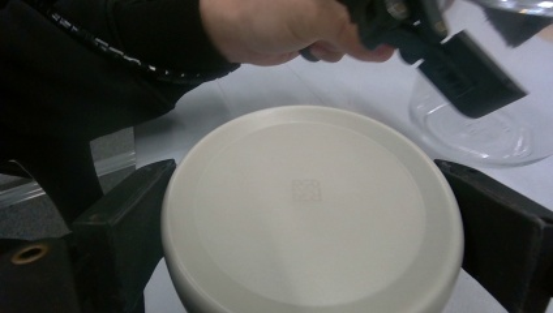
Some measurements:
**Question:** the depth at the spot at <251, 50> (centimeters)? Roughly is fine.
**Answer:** 21 centimeters

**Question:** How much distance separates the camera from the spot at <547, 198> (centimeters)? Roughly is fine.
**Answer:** 21 centimeters

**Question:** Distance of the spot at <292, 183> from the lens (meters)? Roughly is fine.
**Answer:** 0.08 meters

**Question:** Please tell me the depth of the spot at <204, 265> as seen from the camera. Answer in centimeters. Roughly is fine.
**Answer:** 6 centimeters

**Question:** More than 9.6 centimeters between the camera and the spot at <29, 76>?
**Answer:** yes

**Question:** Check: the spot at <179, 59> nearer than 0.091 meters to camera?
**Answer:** no

